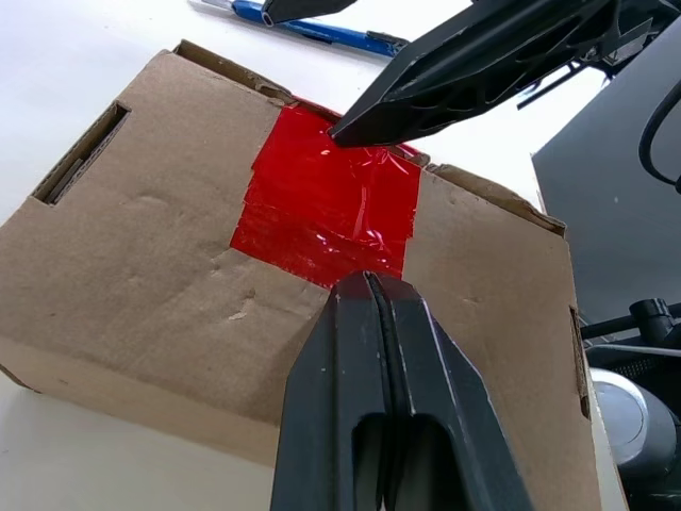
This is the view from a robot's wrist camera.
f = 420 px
lens-to-point at (646, 373) distance (centimetres) = 38
the point at (530, 388) range from camera (centimetres) = 11
the slim blue pen-shaped cutter @ (313, 27) camera distance (centimetres) = 29
Euclidean distance the slim blue pen-shaped cutter @ (313, 27) to the point at (337, 32) (centimetres) = 2
nearer the camera, the point at (337, 32) or the point at (216, 362) = point at (216, 362)
farther object (the point at (246, 419) | the point at (549, 339)) = point at (549, 339)
the point at (526, 225) camera depth (centimetres) = 14
